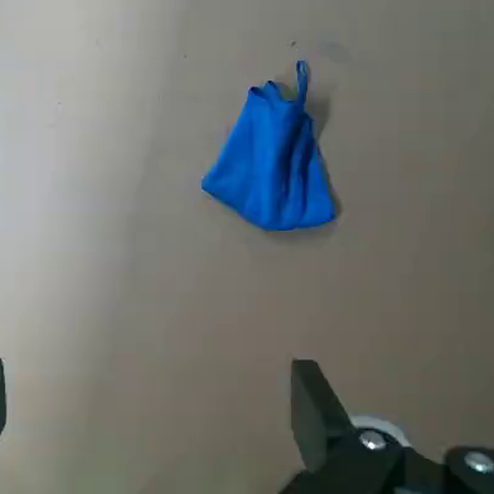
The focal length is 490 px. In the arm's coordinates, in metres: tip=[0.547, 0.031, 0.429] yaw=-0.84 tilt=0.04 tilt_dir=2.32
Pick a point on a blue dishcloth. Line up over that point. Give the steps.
Blue dishcloth: at (267, 175)
Going straight down, the gripper lands at: (186, 198)
Gap right in the picture: about 0.093 m
Gap up in the picture: about 0.027 m
Picture right, in the arm's axes = (cos(yaw), sin(yaw)) = (cos(-0.84), sin(-0.84)) = (0.667, -0.745)
Picture up, in the arm's axes = (-sin(yaw), cos(yaw)) = (0.745, 0.667)
Move = gap right * picture right + gap up * picture up = 0.093 * (0.667, -0.745) + 0.027 * (0.745, 0.667) = (0.082, -0.051) m
Goal = tip + move = (0.547, 0.031) + (0.082, -0.051) = (0.629, -0.020) m
Length of the move = sqrt(0.082^2 + (-0.051)^2) = 0.097 m
Lined up before moving (within 0.02 m)? 0.097 >= 0.02, so no
